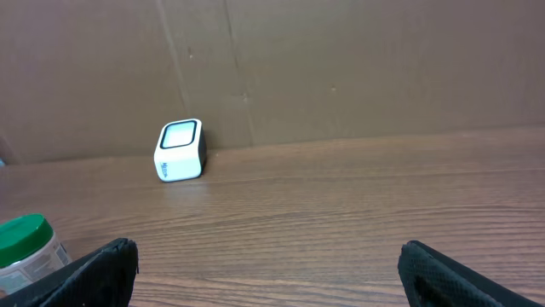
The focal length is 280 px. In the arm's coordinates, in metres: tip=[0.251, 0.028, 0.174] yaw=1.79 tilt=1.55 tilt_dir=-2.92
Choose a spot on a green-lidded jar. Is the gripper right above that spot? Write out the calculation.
Green-lidded jar: pixel (35, 256)
Going straight down, the gripper lands: below the image
Error right in the image ≈ -0.298 m
Error up in the image ≈ 0.162 m
Image right, in the arm's axes = (cos(yaw), sin(yaw)) = (cos(1.79), sin(1.79)) = (-0.217, 0.976)
Image up, in the arm's axes = (-sin(yaw), cos(yaw)) = (-0.976, -0.217)
Move = error right × image right + error up × image up = -0.298 × (-0.217, 0.976) + 0.162 × (-0.976, -0.217) = (-0.093, -0.326) m
Goal = tip + move = (0.251, 0.028) + (-0.093, -0.326) = (0.158, -0.298) m
Length of the move = √((-0.093)² + (-0.326)²) = 0.339 m
Lined up (within 0.02 m)? 0.339 ≥ 0.02, so no
